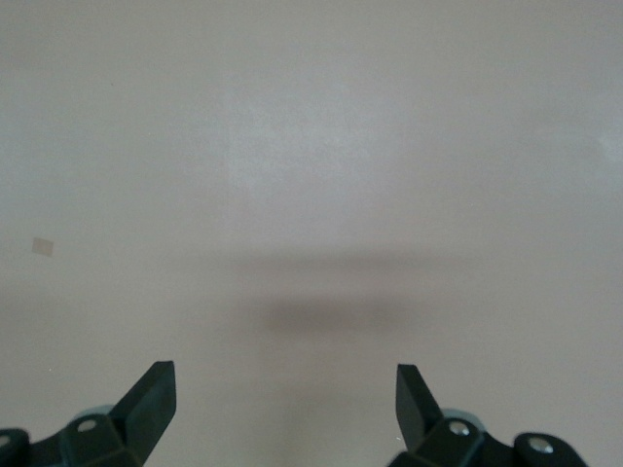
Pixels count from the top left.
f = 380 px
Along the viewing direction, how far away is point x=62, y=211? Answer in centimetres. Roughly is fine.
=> 55 centimeters or so.
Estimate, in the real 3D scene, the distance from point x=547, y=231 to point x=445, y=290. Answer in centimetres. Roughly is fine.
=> Looks like 18 centimeters.
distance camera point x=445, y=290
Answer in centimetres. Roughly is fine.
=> About 57 centimeters from the camera.
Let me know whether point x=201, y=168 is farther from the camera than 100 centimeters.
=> no
